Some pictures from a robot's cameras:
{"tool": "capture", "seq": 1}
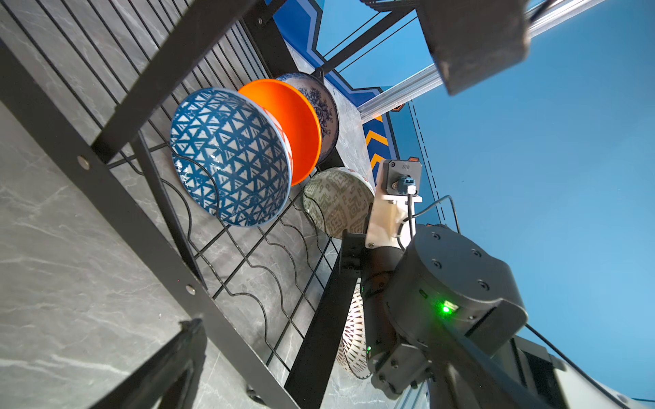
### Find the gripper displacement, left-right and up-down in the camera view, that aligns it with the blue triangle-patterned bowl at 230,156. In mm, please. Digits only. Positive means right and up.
(-80, 27)

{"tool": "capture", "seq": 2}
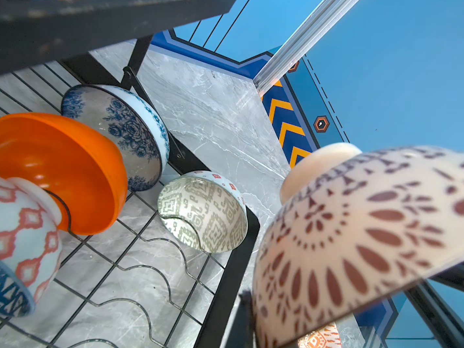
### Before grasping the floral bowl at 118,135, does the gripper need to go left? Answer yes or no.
Yes.

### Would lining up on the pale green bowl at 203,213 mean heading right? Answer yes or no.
No.

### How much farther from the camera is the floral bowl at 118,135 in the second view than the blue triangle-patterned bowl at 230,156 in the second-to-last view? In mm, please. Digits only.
69

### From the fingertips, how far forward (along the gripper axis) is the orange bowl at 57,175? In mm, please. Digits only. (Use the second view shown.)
132

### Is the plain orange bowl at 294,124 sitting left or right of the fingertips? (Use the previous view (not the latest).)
left

